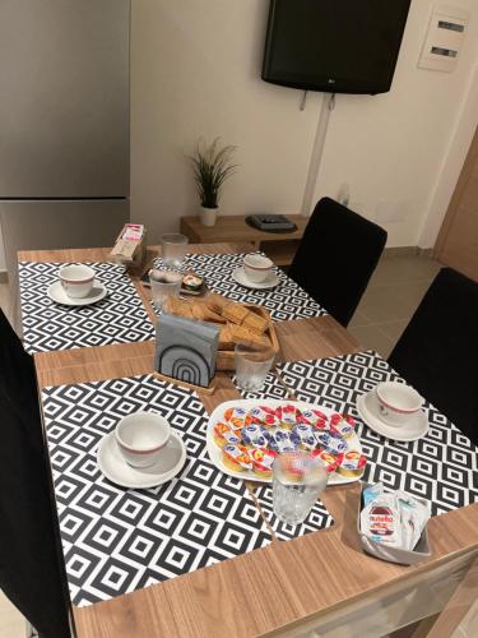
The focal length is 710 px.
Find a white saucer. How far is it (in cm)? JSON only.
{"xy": [135, 474], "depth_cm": 111.6}
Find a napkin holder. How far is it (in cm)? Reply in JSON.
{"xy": [186, 352], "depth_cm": 131.1}
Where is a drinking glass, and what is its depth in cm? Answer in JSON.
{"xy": [297, 485], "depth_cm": 108.5}
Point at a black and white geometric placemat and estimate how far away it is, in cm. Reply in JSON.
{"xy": [139, 518], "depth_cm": 106.4}
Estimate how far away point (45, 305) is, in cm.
153.6
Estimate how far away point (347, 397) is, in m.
1.370
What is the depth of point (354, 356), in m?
1.514
